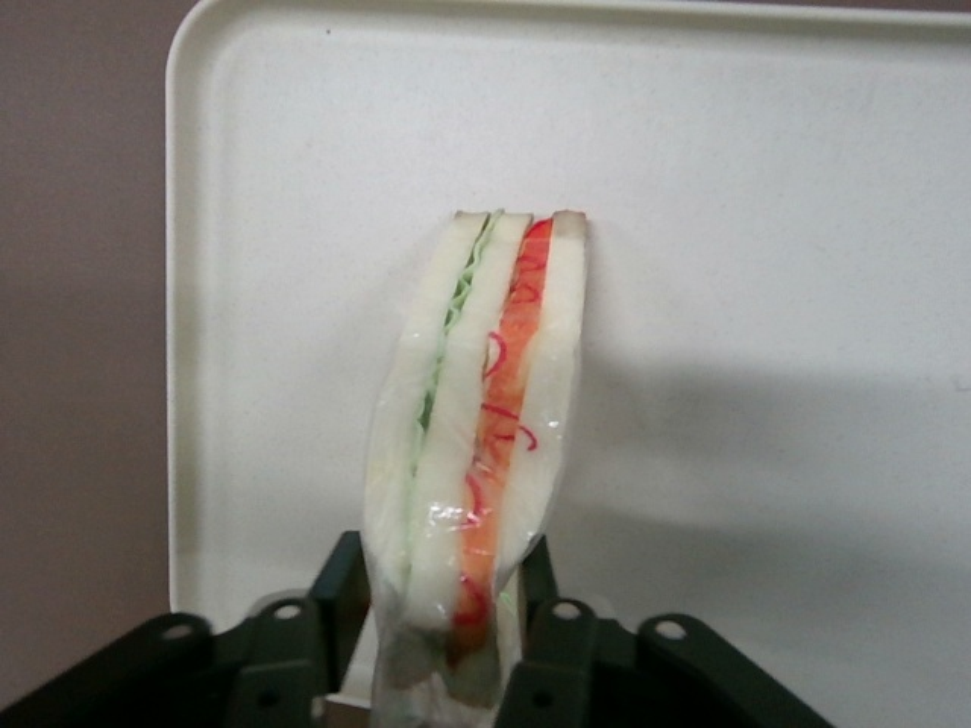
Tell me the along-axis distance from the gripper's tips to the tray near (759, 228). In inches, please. roughly 2.0 in
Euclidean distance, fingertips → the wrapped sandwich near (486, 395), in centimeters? roughly 5.2 cm
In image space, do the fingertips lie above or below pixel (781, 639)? above
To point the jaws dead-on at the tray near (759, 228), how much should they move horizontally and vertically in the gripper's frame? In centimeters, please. right by 10.3 cm, up by 9.4 cm
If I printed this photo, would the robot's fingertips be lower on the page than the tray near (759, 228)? yes
